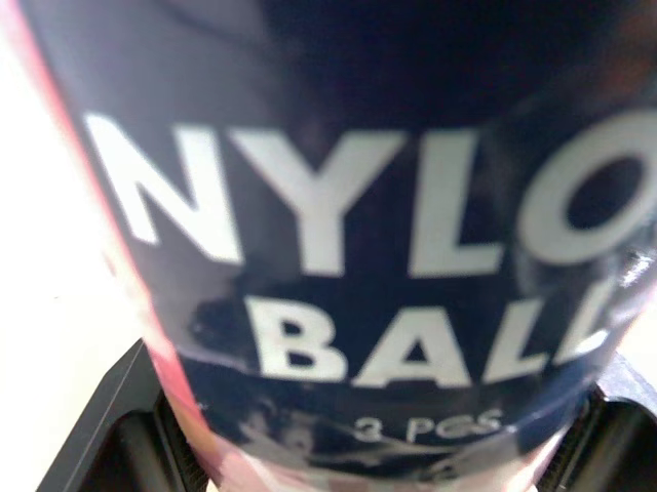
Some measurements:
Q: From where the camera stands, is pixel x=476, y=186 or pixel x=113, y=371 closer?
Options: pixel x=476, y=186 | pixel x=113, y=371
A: pixel x=476, y=186
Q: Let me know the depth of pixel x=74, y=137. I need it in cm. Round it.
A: 4 cm.
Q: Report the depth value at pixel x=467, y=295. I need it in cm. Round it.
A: 4 cm.
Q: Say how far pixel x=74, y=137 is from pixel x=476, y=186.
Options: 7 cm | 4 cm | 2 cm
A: 4 cm
